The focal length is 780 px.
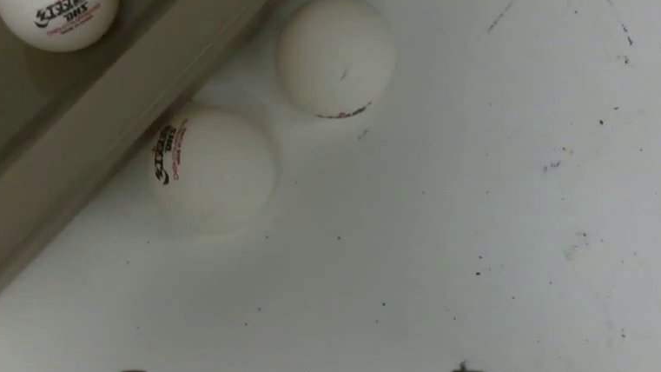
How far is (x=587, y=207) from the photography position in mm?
281

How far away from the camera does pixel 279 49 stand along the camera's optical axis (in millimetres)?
266

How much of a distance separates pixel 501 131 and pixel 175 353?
0.140 meters

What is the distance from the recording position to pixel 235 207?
0.244 metres

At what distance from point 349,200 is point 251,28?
0.077 m

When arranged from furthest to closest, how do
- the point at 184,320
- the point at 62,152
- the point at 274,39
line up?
the point at 274,39, the point at 184,320, the point at 62,152

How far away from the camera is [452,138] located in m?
0.286

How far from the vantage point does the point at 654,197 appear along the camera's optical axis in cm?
28.6

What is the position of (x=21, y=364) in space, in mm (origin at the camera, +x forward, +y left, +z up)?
(238, 97, -56)

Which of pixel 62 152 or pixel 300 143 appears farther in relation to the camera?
pixel 300 143

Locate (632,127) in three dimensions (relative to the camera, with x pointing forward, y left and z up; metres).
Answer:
(0.296, -0.110, 0.021)

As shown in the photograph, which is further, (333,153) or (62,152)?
(333,153)

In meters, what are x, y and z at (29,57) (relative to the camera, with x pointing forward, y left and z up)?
(0.277, 0.107, 0.046)

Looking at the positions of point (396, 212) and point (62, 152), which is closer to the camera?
point (62, 152)

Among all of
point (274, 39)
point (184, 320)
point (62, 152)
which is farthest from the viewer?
point (274, 39)

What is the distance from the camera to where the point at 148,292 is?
251mm

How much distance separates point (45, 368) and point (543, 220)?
0.568 feet

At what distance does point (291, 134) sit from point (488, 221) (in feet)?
0.247

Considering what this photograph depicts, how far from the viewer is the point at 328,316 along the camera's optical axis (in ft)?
0.835

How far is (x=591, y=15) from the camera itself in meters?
0.315

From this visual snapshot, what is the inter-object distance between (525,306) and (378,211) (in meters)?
0.058

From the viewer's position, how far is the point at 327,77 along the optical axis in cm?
25.8

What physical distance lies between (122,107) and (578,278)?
167 mm
